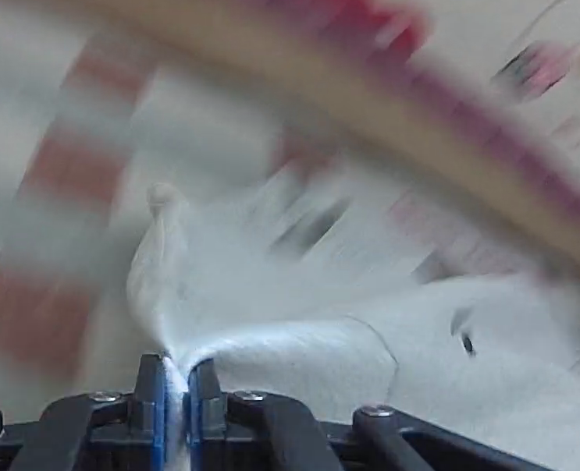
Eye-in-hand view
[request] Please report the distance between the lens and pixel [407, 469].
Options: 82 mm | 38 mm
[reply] 82 mm
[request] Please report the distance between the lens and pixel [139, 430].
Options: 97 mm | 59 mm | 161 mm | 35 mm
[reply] 97 mm
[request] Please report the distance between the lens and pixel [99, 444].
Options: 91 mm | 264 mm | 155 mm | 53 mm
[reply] 91 mm
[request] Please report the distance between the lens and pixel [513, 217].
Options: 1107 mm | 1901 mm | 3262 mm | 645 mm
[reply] 645 mm
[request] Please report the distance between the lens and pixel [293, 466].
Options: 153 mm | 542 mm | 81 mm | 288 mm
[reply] 81 mm
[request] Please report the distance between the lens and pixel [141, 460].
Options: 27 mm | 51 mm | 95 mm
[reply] 95 mm
